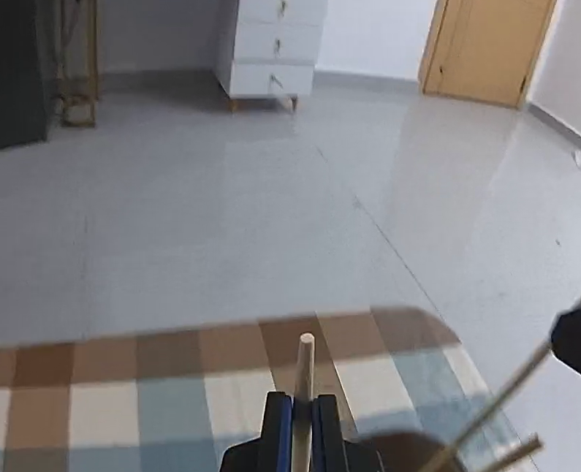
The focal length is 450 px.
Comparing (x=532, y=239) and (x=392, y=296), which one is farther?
(x=532, y=239)

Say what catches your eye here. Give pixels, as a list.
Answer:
- wooden chopstick (304, 378)

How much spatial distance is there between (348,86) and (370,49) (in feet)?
0.80

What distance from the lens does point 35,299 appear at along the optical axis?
88.3cm

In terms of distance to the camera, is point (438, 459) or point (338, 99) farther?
point (338, 99)

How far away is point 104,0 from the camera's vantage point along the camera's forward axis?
1670 mm

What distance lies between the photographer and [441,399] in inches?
15.99

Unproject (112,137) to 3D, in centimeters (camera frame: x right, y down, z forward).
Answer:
(-63.9, -37.1, 152.6)

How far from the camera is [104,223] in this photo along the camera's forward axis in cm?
113.0

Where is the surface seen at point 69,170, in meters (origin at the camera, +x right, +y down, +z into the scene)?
(-0.706, -0.229, 1.322)

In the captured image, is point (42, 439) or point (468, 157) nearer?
point (42, 439)

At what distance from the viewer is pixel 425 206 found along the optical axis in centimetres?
142.6

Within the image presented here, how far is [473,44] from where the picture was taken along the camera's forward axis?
2.40 m

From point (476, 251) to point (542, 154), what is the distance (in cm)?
128.2

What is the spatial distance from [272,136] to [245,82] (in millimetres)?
252

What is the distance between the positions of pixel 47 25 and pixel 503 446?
1.78m

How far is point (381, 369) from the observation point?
1.408 feet

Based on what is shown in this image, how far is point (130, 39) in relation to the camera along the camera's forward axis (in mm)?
1836
